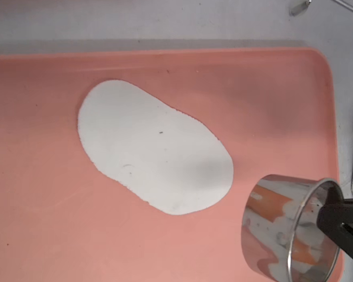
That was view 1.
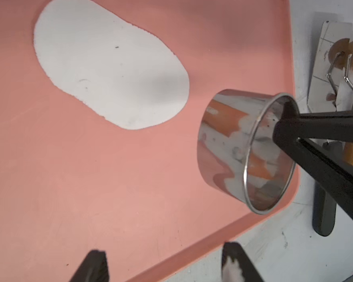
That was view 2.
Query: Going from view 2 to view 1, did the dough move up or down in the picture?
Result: down
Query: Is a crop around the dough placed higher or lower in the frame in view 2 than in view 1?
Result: higher
